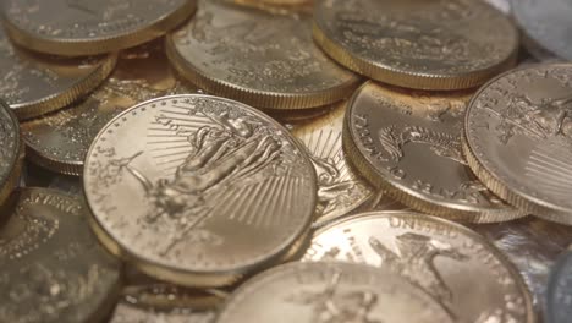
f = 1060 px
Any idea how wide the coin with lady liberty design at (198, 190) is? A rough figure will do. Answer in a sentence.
In reality, the coin with lady liberty design at (198, 190) is 32mm wide.
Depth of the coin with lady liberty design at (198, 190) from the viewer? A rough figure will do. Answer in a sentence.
The distance between the lens and the coin with lady liberty design at (198, 190) is 149mm.
